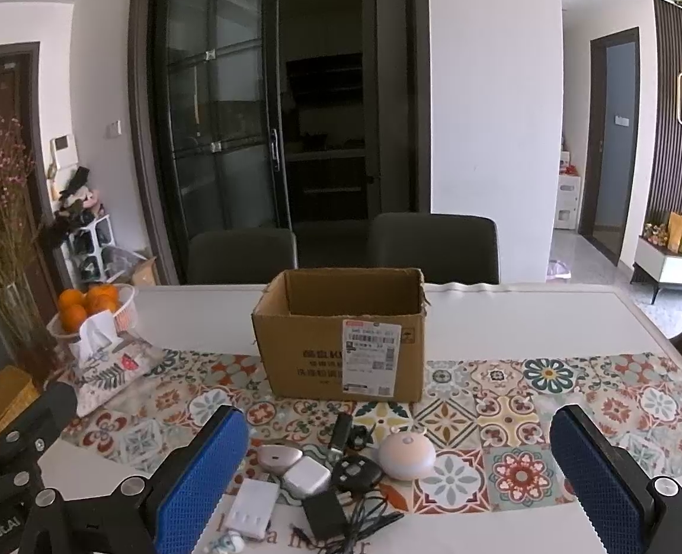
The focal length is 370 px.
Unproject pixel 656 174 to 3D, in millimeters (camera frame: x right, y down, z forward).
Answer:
(2251, -827, 1858)

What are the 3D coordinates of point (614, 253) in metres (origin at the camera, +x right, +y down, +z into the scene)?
(2.488, -0.269, 2.672)

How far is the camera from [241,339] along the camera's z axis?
719mm

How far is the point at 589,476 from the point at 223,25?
6.854ft

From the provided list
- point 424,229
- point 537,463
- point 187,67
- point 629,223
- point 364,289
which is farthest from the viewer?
point 629,223

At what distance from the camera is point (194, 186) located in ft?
6.271

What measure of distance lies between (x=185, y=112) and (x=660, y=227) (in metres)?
3.226

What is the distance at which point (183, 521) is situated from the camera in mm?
69

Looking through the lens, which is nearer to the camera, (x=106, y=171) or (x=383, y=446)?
(x=383, y=446)

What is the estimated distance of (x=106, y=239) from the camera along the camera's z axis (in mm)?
1925

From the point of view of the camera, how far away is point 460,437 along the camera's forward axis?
438mm

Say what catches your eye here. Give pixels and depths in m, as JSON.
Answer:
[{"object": "black adapter", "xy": [325, 511], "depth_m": 0.338}, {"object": "small white astronaut figurine", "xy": [224, 546], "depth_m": 0.302}, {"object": "colourful tiled runner", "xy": [512, 417], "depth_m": 0.451}, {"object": "white square charger", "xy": [306, 475], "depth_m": 0.383}, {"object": "pale round dome-shaped gadget", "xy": [407, 457], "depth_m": 0.386}, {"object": "grey oval case", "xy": [278, 455], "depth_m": 0.414}]

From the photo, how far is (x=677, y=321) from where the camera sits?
163.0 cm

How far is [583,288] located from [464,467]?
623 mm

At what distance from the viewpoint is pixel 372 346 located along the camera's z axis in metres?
0.475

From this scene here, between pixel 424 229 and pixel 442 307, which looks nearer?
pixel 442 307

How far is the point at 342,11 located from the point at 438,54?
203.4cm

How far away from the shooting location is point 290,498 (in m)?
0.381
